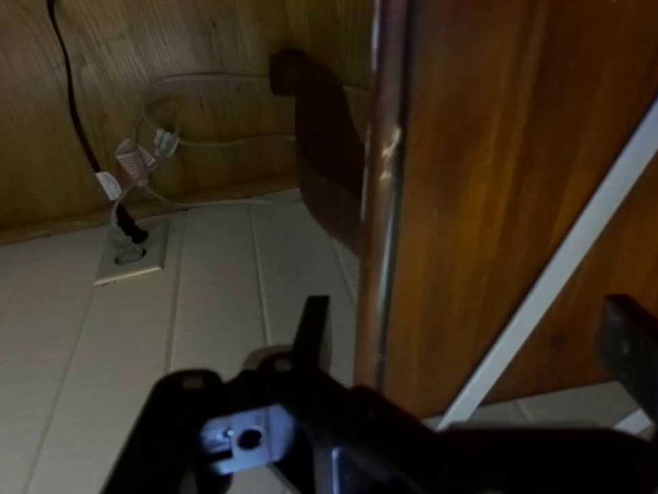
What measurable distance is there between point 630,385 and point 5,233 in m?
0.69

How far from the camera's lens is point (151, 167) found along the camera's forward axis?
62.1cm

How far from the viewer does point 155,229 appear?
606 mm

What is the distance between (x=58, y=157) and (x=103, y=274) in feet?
0.54

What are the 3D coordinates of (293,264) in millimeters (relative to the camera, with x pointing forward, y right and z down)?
(520, -35, 18)

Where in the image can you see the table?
[502, 172]

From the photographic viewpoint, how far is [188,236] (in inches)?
23.36

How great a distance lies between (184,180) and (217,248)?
13.3 centimetres

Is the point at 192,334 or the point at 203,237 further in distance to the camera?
the point at 203,237

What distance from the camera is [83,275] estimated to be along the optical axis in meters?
0.55

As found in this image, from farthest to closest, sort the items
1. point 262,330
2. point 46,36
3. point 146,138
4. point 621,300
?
point 146,138 → point 46,36 → point 262,330 → point 621,300

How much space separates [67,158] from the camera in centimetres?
61.2

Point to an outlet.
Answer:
[144,261]

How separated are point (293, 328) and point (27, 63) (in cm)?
39.9

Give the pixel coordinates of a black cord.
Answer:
[73, 103]

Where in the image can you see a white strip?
[600,213]

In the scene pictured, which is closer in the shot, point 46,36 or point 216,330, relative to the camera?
point 216,330

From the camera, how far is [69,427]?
38.5cm

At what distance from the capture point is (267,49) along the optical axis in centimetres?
58.4

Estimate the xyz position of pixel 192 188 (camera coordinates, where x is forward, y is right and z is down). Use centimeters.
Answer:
(65.5, -17.0, -7.4)

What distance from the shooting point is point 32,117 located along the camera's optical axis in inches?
22.93
